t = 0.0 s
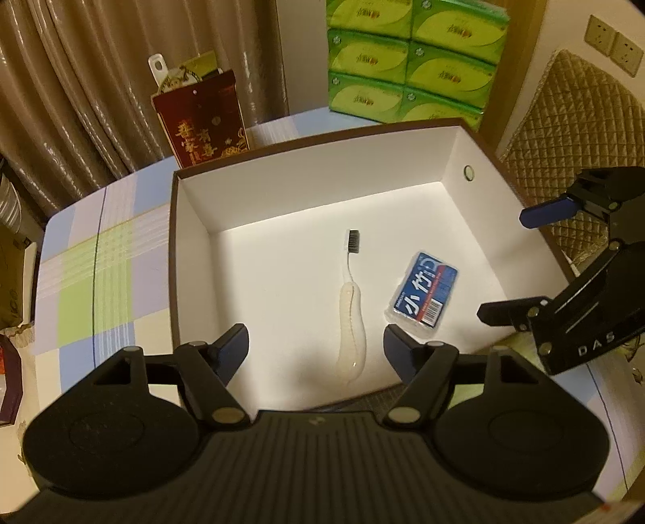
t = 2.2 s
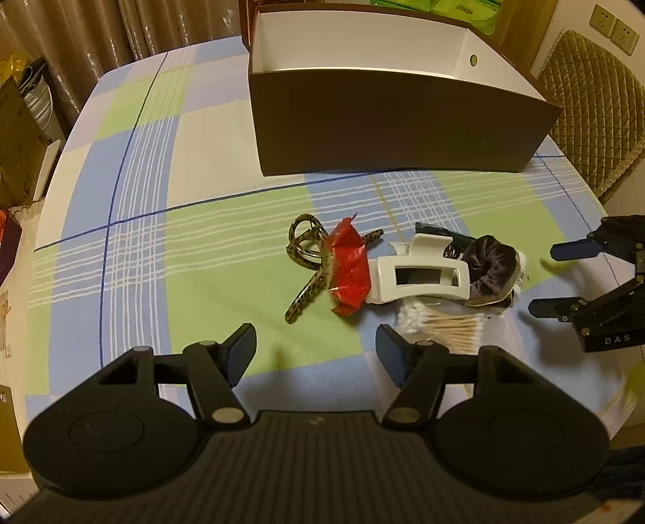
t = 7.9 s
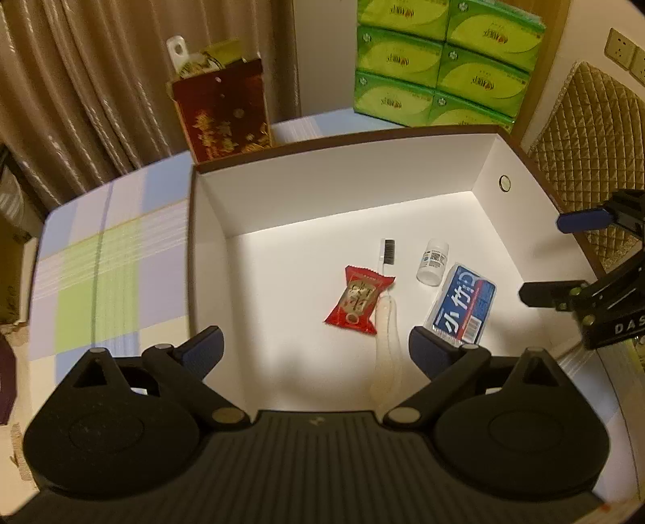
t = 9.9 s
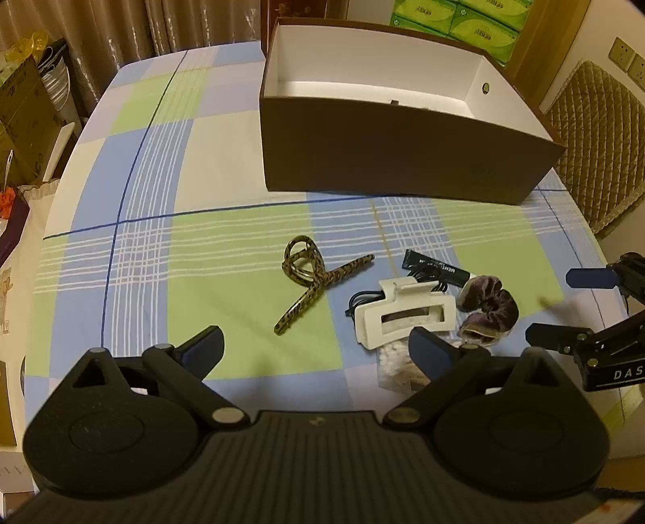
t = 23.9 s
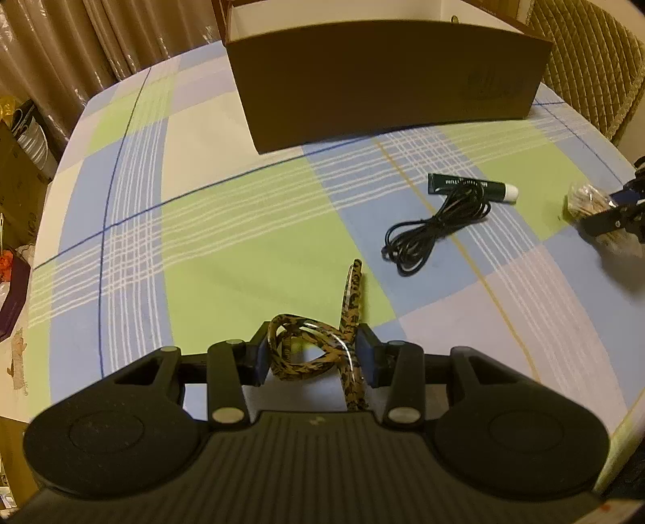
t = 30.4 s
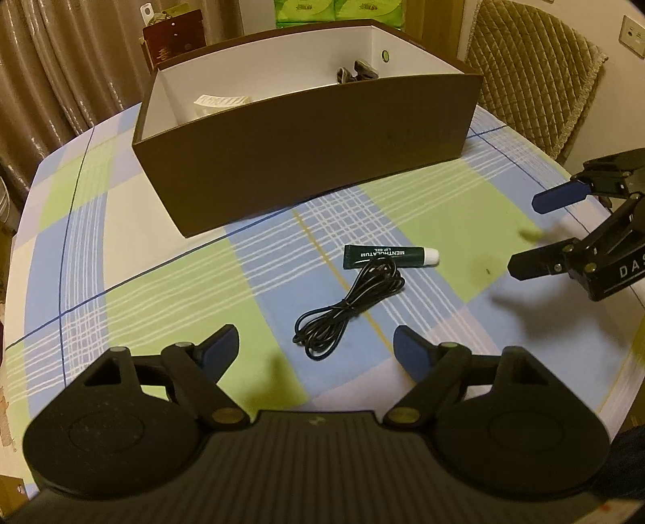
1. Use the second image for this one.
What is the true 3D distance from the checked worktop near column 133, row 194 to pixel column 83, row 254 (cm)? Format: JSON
{"value_cm": 8.9}
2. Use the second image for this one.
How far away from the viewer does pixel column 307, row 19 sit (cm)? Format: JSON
{"value_cm": 33.4}
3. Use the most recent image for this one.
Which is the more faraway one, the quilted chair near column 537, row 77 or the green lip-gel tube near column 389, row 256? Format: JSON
{"value": "quilted chair"}
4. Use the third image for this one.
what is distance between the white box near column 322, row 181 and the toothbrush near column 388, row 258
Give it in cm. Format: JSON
{"value_cm": 10.8}
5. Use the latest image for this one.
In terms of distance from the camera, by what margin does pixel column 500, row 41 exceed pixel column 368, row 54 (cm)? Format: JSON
{"value_cm": 16.1}
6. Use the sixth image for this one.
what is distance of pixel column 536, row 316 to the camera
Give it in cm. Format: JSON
{"value_cm": 21.5}
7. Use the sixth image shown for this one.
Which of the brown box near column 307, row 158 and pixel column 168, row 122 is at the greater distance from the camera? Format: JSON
{"value": "pixel column 168, row 122"}
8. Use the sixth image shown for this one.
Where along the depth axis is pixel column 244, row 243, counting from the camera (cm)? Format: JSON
{"value_cm": 28.0}
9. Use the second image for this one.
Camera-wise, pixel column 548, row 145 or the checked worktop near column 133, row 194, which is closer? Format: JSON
{"value": "checked worktop near column 133, row 194"}
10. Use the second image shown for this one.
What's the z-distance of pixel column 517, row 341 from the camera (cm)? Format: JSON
{"value_cm": 22.1}
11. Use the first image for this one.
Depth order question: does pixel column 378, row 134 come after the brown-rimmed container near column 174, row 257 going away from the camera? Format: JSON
{"value": true}
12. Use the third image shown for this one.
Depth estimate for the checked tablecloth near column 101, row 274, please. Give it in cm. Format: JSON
{"value_cm": 32.5}
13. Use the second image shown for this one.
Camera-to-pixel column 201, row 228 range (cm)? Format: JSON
{"value_cm": 26.8}
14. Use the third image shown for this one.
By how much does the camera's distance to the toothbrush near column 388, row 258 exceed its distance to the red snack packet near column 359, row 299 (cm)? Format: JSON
{"value_cm": 4.5}
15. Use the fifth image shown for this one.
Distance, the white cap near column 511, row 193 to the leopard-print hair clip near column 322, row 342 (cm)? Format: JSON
{"value_cm": 20.1}
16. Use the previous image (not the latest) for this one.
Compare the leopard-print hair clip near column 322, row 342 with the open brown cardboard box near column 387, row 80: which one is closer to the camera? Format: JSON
{"value": "leopard-print hair clip"}
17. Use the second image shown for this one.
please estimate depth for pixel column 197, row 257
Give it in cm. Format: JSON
{"value_cm": 25.3}
